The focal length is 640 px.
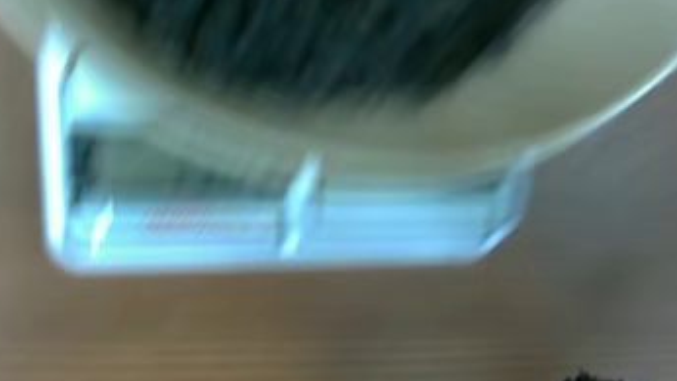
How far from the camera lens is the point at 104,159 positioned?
7.06 inches

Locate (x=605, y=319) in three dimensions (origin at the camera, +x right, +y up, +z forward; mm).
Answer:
(103, -50, 257)

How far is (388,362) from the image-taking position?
0.778 ft

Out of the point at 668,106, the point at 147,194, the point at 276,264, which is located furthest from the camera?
the point at 668,106

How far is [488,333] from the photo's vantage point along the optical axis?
24.5cm

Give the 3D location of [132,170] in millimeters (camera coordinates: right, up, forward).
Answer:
(-61, 6, 182)

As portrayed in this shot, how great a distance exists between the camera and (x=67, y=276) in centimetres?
20.1

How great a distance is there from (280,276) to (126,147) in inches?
2.80

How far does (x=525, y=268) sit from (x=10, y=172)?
18.2 centimetres

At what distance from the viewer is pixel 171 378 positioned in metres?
0.22

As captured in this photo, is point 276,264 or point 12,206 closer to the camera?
point 12,206

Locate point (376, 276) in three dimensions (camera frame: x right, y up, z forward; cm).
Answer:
(1.3, -3.1, 22.9)

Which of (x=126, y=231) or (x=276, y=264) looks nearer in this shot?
(x=126, y=231)

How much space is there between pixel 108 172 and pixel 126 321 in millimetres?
57

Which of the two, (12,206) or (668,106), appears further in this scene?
(668,106)

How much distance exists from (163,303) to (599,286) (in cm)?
16.4

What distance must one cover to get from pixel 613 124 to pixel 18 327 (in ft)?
0.72

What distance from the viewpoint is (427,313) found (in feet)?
0.78

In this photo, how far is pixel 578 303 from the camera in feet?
0.83

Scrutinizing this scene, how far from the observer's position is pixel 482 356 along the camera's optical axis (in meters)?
0.25

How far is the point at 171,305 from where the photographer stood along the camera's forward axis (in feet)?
0.70

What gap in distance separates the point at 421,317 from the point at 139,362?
0.10 metres

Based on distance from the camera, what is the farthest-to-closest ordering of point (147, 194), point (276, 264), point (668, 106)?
point (668, 106), point (276, 264), point (147, 194)
